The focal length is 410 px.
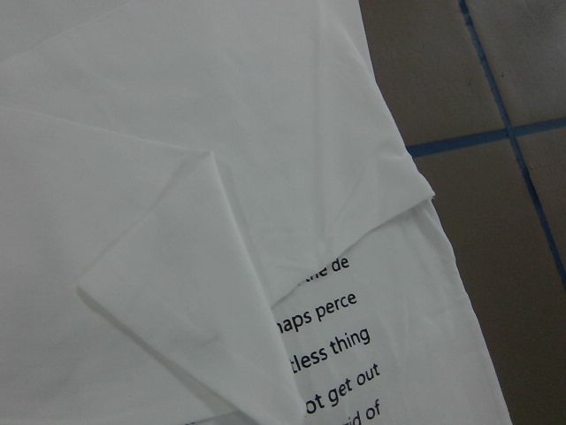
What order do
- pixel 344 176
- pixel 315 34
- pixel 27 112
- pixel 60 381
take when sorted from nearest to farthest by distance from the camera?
1. pixel 60 381
2. pixel 27 112
3. pixel 344 176
4. pixel 315 34

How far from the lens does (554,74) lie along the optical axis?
1.184 feet

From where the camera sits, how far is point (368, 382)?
9.73 inches

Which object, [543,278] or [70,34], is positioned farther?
[543,278]

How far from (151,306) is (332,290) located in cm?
10.6

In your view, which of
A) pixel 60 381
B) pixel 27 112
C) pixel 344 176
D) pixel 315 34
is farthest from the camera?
pixel 315 34

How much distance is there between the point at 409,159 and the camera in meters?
0.295

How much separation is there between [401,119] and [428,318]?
0.466 ft

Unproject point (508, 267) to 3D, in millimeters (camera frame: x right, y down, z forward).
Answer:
(163, 38, 299)

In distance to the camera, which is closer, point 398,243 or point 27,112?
point 27,112

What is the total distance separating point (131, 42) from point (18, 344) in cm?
18.2

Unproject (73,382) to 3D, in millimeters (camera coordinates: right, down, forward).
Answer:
(-103, 82, 201)

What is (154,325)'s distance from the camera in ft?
0.701

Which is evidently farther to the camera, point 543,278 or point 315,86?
point 543,278

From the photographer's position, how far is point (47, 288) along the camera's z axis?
206 mm

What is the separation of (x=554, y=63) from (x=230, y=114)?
11.95 inches

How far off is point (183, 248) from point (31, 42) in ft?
0.492

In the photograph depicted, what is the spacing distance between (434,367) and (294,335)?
9.8cm

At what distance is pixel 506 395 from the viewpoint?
0.888 feet

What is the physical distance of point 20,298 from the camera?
0.203 metres

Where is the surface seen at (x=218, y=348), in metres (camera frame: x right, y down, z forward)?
(-0.035, 0.072, 0.221)

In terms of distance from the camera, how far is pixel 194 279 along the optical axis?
0.226m

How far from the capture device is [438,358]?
264 mm
